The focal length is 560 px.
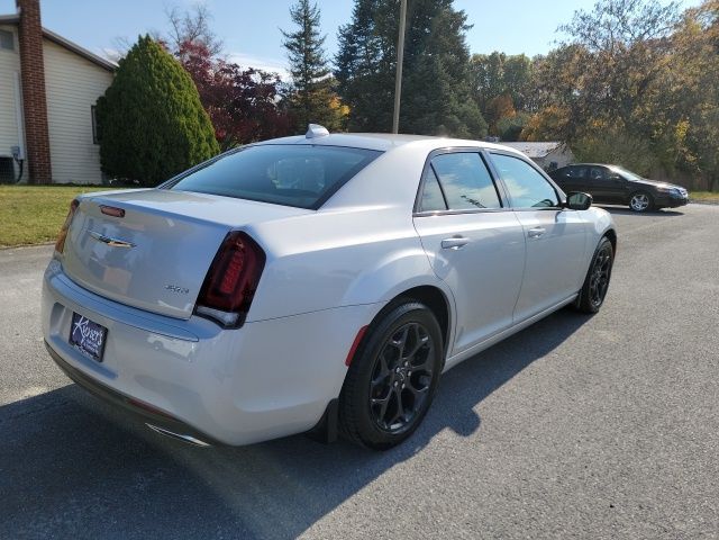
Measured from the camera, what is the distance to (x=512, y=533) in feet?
7.36

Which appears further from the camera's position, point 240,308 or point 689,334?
point 689,334

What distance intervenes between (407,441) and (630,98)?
36.0 metres

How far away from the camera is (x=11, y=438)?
9.10 feet

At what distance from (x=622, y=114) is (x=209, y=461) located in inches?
1431

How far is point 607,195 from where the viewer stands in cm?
1770

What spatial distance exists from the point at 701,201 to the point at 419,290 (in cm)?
2720

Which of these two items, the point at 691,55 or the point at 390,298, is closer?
the point at 390,298

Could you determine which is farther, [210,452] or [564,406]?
[564,406]

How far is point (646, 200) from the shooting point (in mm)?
16922

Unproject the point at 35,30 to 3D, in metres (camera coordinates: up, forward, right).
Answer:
(6.25, 14.65, -8.48)

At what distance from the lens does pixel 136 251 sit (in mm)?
2346

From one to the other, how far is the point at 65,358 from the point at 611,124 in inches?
1453

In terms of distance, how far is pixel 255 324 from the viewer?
2115 millimetres

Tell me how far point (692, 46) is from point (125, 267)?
1514 inches

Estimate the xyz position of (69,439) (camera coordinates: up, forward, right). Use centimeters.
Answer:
(-84, 279, -144)

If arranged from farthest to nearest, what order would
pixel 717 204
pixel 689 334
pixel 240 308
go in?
1. pixel 717 204
2. pixel 689 334
3. pixel 240 308

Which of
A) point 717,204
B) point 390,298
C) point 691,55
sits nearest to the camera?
point 390,298

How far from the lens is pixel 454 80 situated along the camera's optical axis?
4303 centimetres

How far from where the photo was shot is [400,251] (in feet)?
8.80

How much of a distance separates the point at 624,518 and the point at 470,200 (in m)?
1.86

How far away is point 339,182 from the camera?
2789 mm

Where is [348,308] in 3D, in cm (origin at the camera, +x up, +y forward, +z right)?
(-16, 238, -5)
